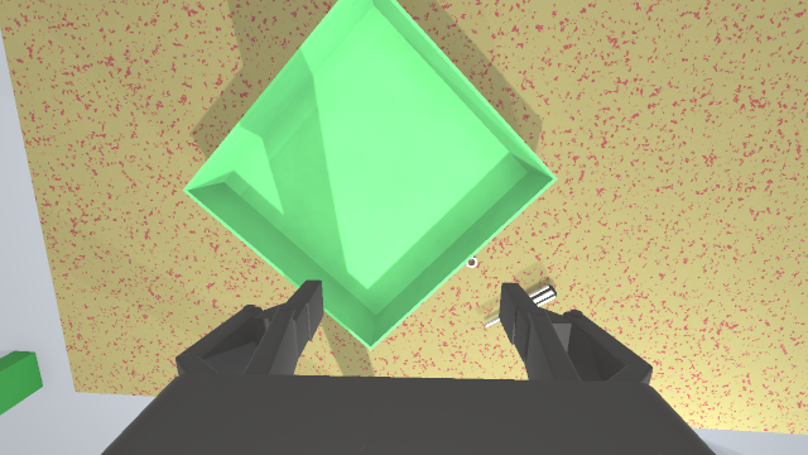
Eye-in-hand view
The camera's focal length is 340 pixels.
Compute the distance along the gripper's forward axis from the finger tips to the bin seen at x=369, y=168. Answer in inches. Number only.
12.6
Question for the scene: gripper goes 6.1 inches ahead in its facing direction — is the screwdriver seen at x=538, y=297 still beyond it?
Yes.
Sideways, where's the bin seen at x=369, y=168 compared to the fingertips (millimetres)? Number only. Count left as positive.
60
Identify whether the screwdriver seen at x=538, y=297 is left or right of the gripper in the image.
right
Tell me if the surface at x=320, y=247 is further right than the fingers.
No.
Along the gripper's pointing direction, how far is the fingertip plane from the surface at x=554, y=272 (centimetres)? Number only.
32.4
